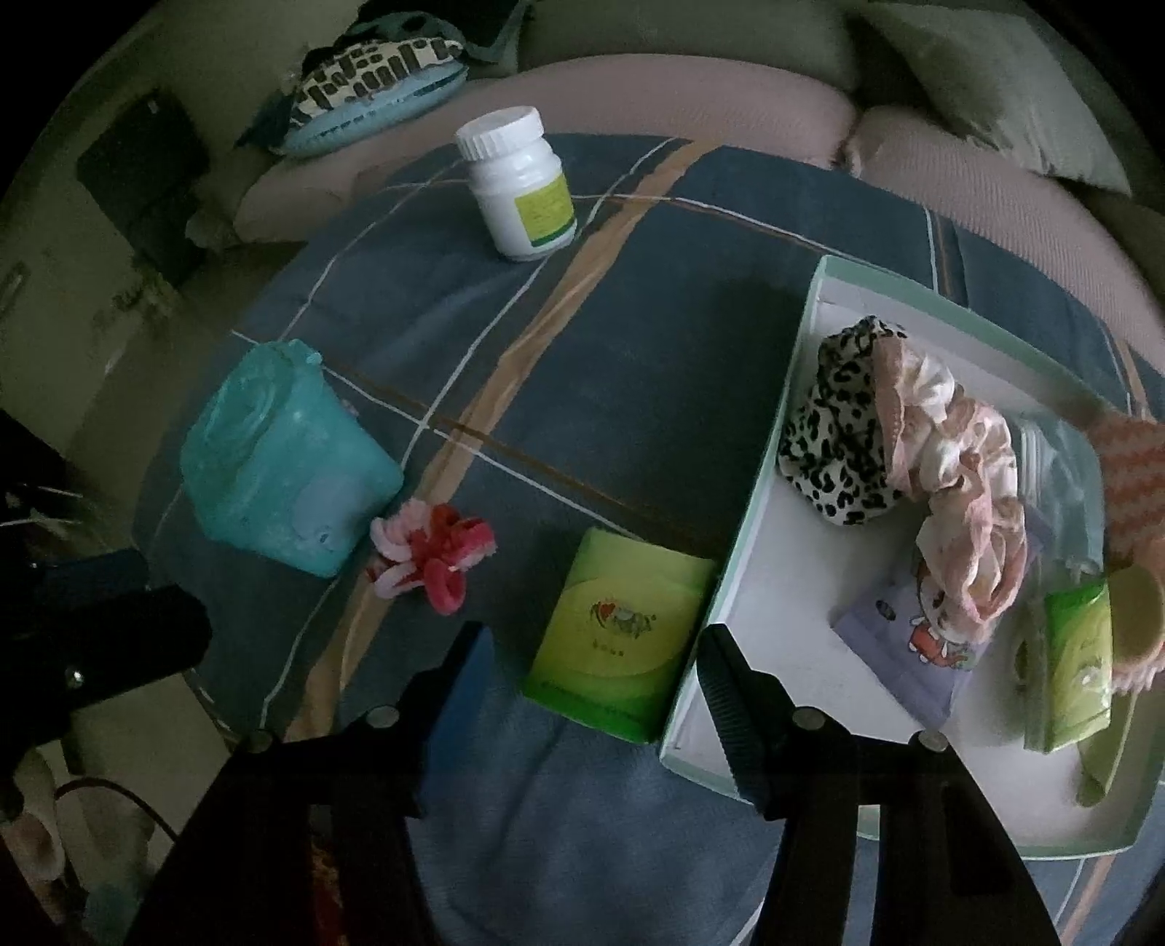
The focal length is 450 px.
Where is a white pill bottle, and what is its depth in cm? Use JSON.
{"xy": [521, 190], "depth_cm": 20.3}
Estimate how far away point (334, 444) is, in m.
0.153
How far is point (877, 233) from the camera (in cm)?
21.0
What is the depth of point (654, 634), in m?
0.132
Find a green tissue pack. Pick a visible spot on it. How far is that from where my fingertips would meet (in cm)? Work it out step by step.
Where the fingertips would meet: at (594, 635), depth ≈ 12.9 cm
Green tissue pack: at (619, 641), depth ≈ 13.3 cm
Forward = object depth − fingertip depth = 13.3 − 12.9 = 0.4 cm
Right of the fingertips ≈ 0.8 cm
Down from the fingertips ≈ 0.3 cm
Straight-line distance = √(forward² + right² + down²) = √(0.4² + 0.8² + 0.3²) = 0.9 cm
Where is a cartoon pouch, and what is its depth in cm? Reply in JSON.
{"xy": [918, 648], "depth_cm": 11.9}
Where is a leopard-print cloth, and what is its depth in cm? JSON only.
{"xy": [838, 444], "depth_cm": 14.2}
